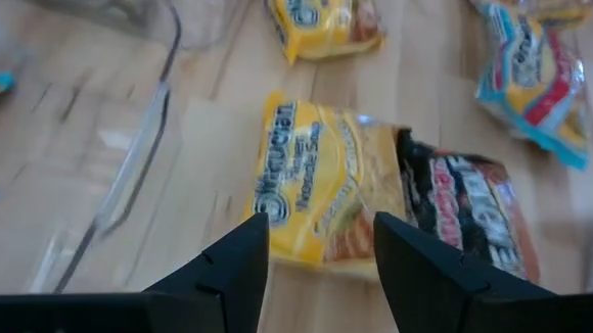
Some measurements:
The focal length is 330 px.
Need depth of the spot at column 135, row 28 from the camera. Use cm. Round it. Format: JSON
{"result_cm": 29}

Need depth of the spot at column 295, row 165 from the camera. Use cm. Round it. Format: JSON
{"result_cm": 22}

Need depth of the yellow-orange packet at column 318, row 183 from the camera. Use cm. Round it. Format: JSON
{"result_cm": 21}

Need depth of the spot at column 539, row 85 from the camera. Use cm. Round it. Format: JSON
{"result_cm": 30}

Need depth of the spot at column 157, row 13 from the camera. Use cm. Round it. Format: JSON
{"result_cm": 30}

Need depth of the spot at column 182, row 286 from the camera. Use cm. Round it. Format: JSON
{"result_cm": 6}

Checking: how far is the spot at column 367, row 21 from my camera right now? Use cm. Round it. Format: JSON
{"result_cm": 30}

